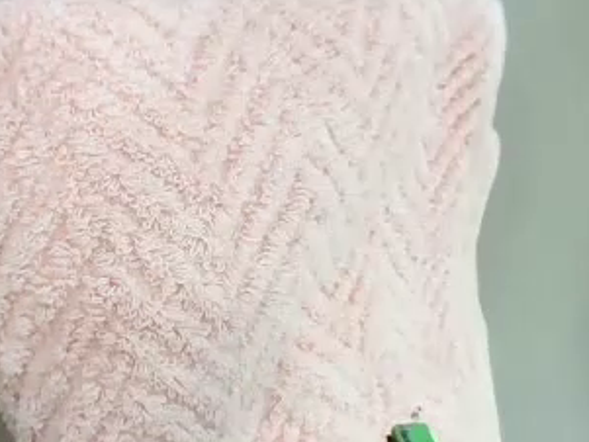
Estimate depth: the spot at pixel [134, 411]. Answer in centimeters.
14.5
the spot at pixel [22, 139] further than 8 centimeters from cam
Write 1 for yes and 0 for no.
1
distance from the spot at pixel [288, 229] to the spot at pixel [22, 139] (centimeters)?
6.4
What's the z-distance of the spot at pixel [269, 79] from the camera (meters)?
0.160
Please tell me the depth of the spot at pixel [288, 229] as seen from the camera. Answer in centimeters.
16.4
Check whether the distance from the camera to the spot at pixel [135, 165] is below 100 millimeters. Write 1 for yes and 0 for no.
0
